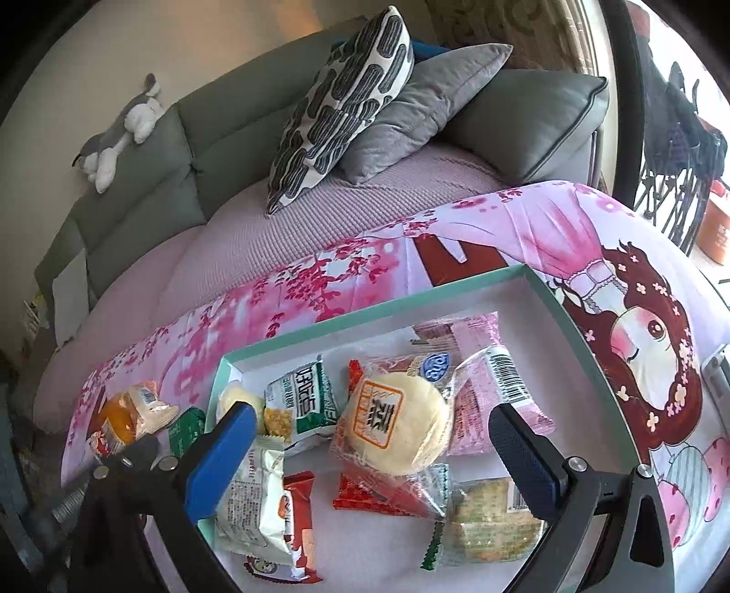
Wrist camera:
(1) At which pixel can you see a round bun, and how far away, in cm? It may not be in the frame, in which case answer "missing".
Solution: (395, 427), 12.1 cm
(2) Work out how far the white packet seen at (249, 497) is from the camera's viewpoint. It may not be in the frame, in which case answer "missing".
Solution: Its depth is about 13.2 cm.
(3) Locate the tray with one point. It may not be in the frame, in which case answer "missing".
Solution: (379, 315)
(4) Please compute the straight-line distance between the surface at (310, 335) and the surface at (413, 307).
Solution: Around 8.9 cm.
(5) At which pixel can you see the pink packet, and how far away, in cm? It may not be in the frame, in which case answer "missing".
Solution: (491, 388), 14.0 cm
